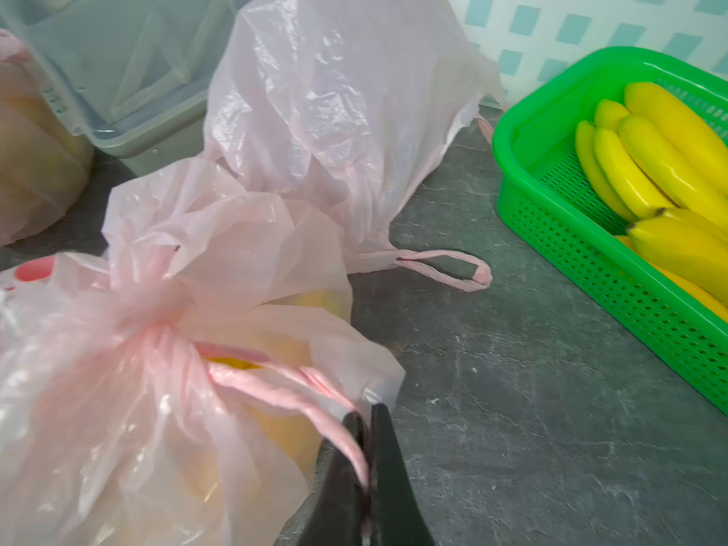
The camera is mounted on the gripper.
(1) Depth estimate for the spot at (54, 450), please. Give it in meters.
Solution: 0.080m
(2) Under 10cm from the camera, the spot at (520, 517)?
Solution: no
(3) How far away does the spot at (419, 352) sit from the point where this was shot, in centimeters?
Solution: 30.3cm
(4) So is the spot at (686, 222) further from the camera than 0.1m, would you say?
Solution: yes
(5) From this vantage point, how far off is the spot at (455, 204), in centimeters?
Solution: 38.1cm
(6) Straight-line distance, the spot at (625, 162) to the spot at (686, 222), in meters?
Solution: 0.079m
